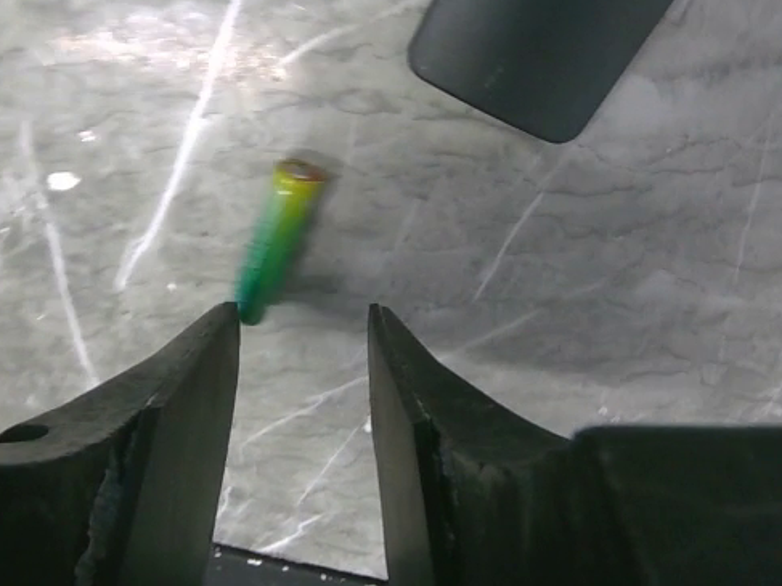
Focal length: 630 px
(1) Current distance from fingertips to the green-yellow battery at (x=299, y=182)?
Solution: About 3.2 centimetres.
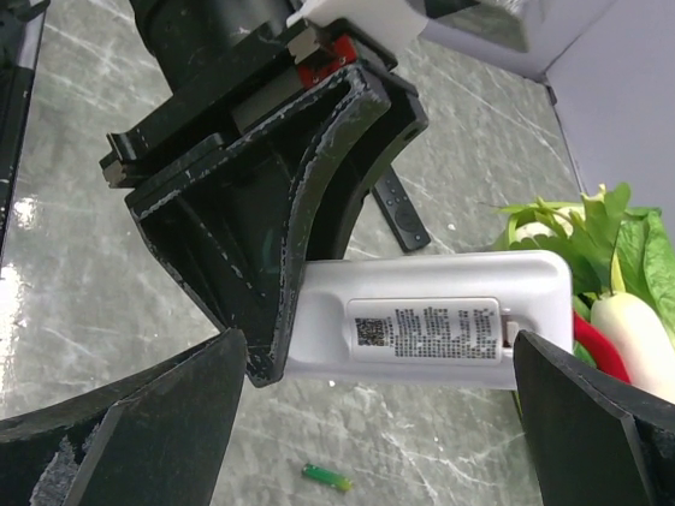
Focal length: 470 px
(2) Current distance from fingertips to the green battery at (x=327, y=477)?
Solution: About 28.9 centimetres.
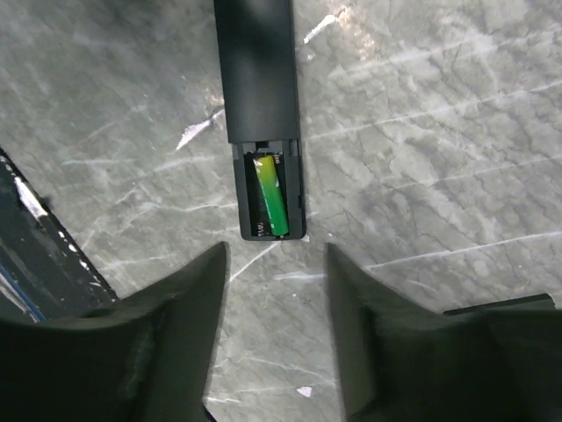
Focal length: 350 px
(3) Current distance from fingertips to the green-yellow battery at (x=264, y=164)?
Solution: About 5.2 centimetres.
